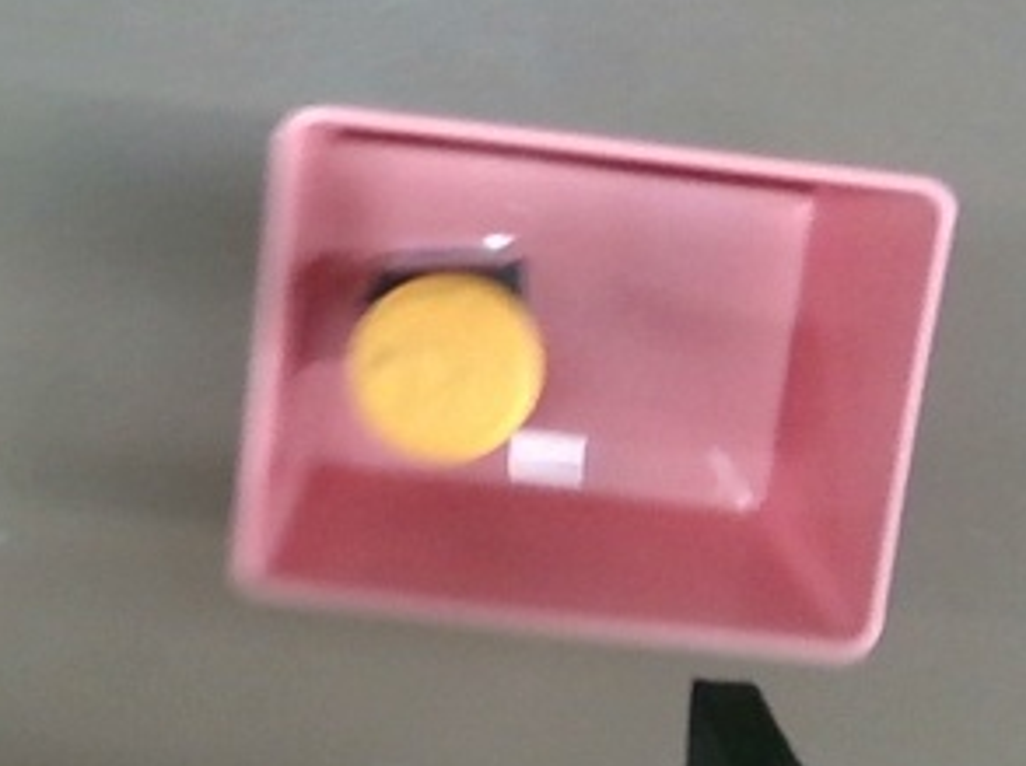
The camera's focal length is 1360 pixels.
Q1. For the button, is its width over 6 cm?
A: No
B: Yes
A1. A: No

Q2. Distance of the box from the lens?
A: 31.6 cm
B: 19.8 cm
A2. A: 31.6 cm

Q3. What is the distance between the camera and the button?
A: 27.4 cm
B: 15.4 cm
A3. A: 27.4 cm

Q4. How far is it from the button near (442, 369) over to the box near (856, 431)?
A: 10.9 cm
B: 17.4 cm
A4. A: 10.9 cm

